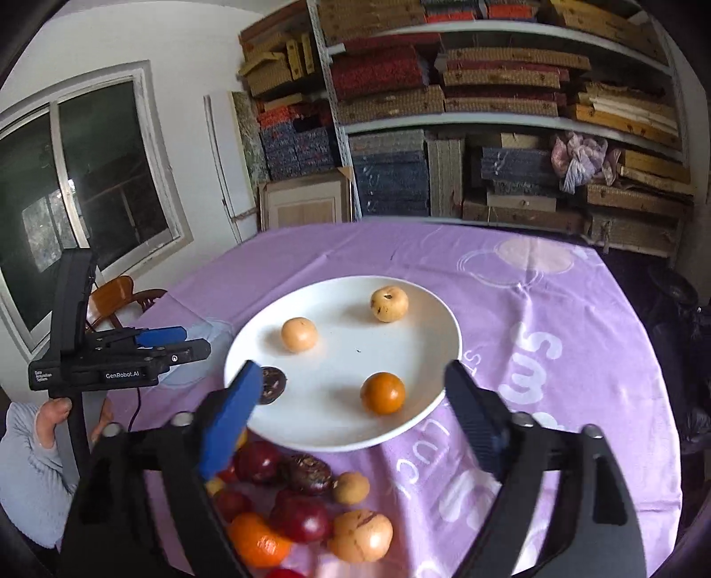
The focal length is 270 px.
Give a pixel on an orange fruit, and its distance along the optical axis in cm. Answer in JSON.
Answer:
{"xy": [383, 392], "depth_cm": 20.8}

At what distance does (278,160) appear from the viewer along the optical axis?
1580mm

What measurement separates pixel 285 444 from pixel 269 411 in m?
0.07

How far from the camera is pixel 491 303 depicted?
333mm

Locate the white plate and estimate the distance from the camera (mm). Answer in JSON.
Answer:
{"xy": [342, 363], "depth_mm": 290}

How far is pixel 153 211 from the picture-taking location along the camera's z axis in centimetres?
118.5

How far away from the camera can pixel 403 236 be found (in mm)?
584

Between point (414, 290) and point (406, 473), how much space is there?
0.22 metres

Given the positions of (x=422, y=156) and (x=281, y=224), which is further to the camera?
(x=281, y=224)

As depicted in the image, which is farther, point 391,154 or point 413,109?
point 391,154

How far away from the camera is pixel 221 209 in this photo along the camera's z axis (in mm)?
1460

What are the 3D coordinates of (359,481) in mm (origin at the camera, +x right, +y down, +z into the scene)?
(5, 138, 166)

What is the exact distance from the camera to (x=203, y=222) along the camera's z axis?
138.1 cm

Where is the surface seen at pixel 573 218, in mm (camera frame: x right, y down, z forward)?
(996, -339, 905)

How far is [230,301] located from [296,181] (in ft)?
3.90

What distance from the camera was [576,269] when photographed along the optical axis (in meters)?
0.36

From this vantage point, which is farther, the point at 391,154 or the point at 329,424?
the point at 391,154

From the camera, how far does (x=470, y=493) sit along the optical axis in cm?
15.1

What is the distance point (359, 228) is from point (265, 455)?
0.58 meters
